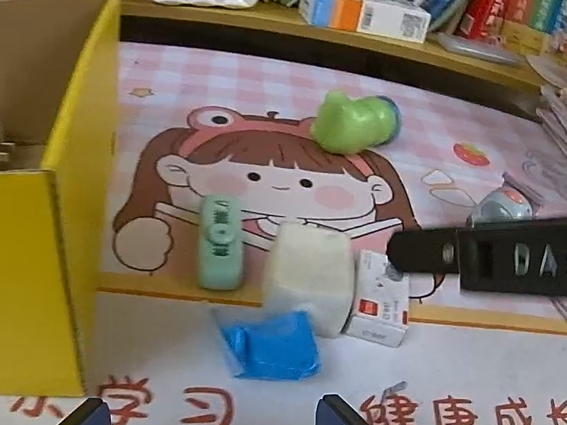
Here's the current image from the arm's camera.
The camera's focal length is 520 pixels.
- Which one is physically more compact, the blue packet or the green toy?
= blue packet
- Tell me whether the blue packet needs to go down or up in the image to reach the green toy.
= up
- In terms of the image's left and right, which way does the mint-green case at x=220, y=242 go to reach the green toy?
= right
